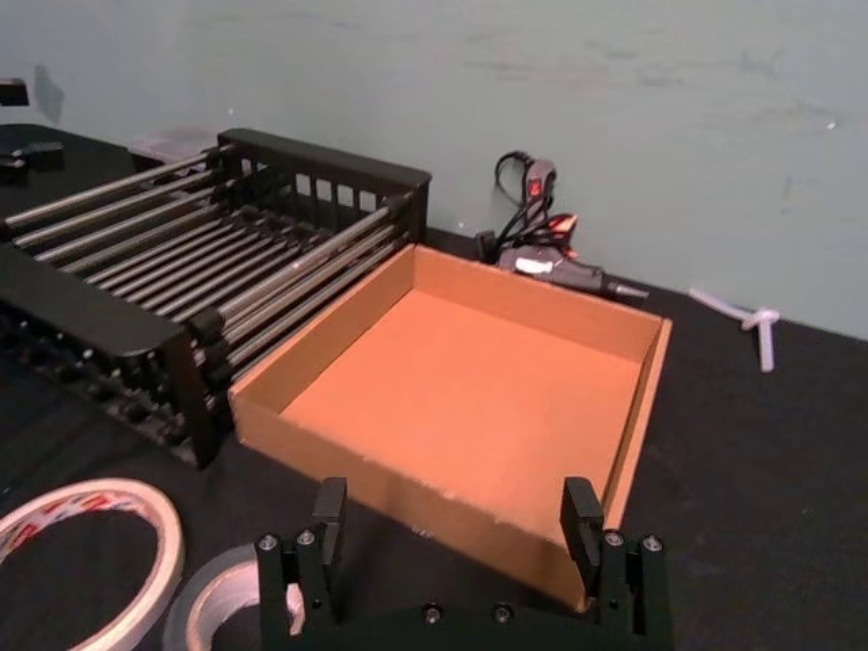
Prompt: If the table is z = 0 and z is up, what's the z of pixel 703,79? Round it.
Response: Its height is 17 cm.

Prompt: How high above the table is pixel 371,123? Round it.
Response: Its height is 9 cm.

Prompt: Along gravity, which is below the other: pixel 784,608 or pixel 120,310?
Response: Pixel 784,608 is lower.

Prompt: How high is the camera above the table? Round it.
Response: The camera is at 23 cm.

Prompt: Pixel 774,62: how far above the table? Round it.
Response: Its height is 18 cm.

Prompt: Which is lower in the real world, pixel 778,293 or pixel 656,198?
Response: It's pixel 778,293.

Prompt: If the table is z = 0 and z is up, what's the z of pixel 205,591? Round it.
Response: Its height is 2 cm.

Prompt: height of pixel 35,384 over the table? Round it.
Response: It's 0 cm up.

